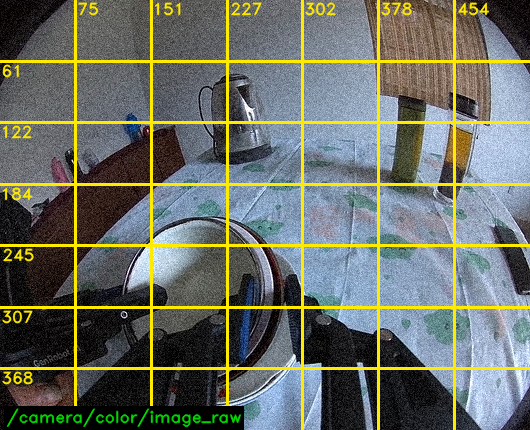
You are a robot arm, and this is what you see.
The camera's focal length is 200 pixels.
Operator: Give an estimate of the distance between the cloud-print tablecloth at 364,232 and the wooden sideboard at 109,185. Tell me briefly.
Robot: Roughly 199.4 cm.
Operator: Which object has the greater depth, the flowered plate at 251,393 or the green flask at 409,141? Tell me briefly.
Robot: The farther one is the green flask.
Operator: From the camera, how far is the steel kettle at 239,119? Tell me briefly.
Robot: Depth: 46.9 cm.
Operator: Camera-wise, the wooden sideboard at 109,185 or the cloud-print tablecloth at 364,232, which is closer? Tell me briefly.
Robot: The cloud-print tablecloth is closer.
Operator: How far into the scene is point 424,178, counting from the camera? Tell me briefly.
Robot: Somewhere near 36.1 cm.
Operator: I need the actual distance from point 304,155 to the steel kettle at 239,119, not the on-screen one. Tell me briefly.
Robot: 19.2 cm
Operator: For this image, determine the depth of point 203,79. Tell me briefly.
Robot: I'd estimate 153.1 cm.
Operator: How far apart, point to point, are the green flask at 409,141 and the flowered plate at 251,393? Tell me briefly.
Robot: They're about 44.0 cm apart.
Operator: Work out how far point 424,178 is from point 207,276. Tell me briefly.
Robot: 48.8 cm
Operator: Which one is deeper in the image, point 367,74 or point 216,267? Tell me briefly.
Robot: Point 367,74 is deeper.
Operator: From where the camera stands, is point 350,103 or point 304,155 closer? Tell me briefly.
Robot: Point 304,155, by the look of it.
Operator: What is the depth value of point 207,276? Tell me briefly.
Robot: Estimated at 16.3 cm.
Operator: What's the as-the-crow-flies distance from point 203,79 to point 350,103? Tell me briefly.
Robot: I'd say 138.0 cm.
